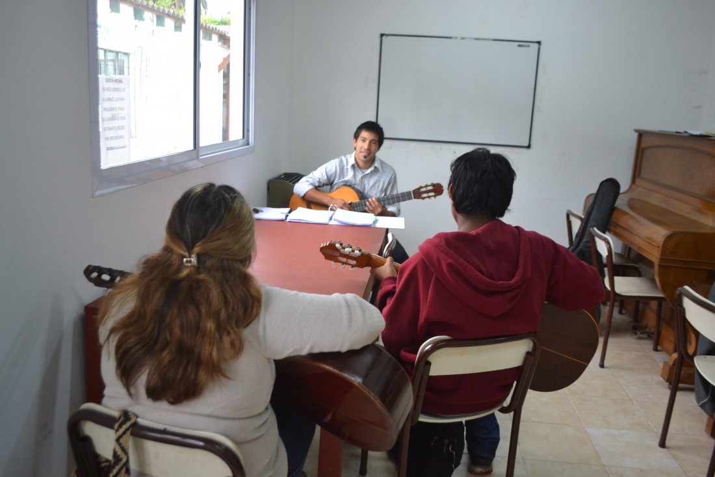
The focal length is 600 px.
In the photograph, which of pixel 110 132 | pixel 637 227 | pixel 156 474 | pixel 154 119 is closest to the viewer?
pixel 156 474

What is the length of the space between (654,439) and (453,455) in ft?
3.71

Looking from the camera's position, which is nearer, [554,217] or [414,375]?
[414,375]

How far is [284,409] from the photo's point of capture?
1.72 meters

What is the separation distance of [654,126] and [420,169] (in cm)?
188

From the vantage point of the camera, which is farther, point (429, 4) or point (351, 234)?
point (429, 4)

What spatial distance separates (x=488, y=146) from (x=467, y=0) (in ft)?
3.78

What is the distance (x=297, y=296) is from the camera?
1314 millimetres

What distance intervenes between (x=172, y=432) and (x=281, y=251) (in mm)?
1498

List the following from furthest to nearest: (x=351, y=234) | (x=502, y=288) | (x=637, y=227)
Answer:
(x=637, y=227) → (x=351, y=234) → (x=502, y=288)

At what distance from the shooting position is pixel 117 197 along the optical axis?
6.43 ft

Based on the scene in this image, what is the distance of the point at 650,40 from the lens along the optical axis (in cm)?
469

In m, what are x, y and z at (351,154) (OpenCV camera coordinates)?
(-0.04, -0.56, 4.08)

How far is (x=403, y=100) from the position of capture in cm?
494

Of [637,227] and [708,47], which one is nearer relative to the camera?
[637,227]

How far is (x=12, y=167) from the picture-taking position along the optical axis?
4.66 ft

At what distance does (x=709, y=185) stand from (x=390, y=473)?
2.60 metres

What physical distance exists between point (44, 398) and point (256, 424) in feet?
2.23

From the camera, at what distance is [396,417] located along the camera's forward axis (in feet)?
4.53

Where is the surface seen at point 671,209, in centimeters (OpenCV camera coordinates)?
(198, -18, 379)

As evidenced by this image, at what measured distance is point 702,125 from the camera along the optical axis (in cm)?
472

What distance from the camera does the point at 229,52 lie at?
142 inches

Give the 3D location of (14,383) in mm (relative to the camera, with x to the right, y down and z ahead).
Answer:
(-836, 354, 1471)
